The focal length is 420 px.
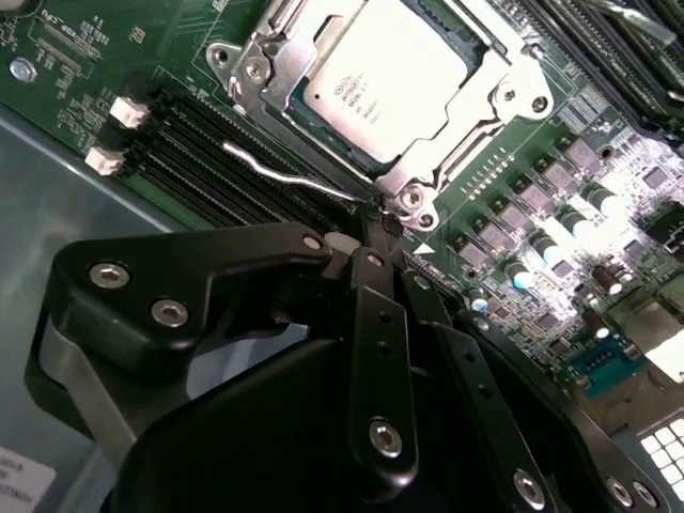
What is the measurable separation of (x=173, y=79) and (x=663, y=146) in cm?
17.5

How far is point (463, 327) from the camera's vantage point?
11.5 cm

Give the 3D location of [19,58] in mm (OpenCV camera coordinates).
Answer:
(-110, -67, 144)

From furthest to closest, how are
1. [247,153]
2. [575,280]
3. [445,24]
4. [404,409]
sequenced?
[575,280]
[247,153]
[445,24]
[404,409]

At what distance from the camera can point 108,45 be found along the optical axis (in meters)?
0.14

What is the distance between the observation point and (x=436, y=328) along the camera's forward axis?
99 millimetres

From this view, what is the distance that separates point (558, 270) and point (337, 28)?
0.416 ft

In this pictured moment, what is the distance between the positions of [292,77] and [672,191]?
5.75 inches

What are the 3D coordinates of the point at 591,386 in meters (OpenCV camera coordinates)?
(0.115, 0.061, 0.193)

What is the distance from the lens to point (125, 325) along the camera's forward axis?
0.07 m

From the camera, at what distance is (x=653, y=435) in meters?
0.16

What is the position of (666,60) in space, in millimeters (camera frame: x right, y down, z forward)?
(104, -62, 134)

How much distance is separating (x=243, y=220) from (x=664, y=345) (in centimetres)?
16.6

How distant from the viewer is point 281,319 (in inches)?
4.30

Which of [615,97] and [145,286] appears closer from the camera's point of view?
[145,286]

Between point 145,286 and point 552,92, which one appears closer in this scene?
point 145,286

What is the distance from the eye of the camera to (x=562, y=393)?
0.10 meters

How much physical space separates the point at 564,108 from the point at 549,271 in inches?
2.59

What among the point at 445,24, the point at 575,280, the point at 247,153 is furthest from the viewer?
the point at 575,280

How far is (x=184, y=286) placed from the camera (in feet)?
0.26

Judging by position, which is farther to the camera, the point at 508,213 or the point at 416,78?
the point at 508,213

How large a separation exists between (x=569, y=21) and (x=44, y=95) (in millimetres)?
180

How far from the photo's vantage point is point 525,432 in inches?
3.68
